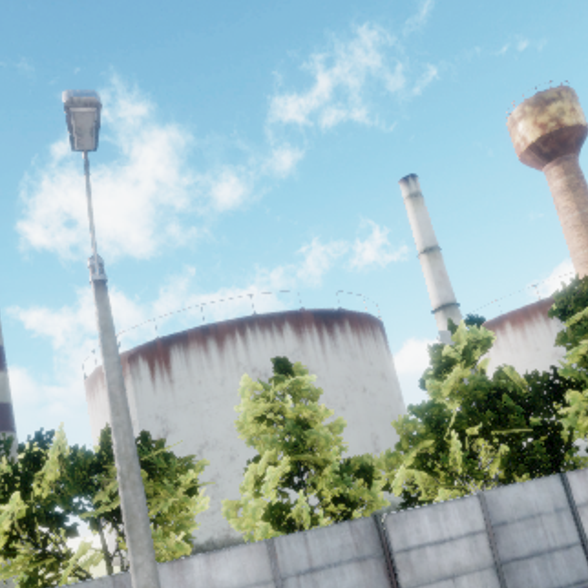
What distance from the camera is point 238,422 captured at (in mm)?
17782

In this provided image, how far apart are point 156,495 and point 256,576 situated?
446cm

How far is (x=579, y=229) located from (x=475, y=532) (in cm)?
6123

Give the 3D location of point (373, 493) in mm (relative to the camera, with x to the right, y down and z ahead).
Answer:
(2268, 5943, 16558)

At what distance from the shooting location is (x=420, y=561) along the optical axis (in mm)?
14014

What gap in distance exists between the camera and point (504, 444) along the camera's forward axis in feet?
66.0

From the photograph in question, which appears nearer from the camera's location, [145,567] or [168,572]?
[145,567]

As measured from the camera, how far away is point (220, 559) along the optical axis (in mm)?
12657

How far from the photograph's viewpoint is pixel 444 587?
1399cm

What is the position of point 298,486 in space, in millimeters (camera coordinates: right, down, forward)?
(104, 5922, 16975)

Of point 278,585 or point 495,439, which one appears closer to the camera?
point 278,585

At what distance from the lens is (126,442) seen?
843cm

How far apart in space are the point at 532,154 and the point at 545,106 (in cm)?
495

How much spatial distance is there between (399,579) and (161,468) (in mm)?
6985

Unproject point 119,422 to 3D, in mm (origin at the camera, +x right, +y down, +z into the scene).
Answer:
(-2679, 2023, 8516)

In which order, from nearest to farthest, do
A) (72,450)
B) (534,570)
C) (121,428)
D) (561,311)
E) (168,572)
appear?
(121,428)
(168,572)
(534,570)
(72,450)
(561,311)

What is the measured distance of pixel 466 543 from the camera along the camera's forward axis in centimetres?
1458

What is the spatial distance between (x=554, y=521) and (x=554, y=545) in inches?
24.7

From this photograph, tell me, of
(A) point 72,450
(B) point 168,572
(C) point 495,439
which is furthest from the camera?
(C) point 495,439

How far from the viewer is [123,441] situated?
27.6ft

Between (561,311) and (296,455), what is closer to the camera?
(296,455)

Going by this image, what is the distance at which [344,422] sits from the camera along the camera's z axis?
56.3ft

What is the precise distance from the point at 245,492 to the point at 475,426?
827 centimetres
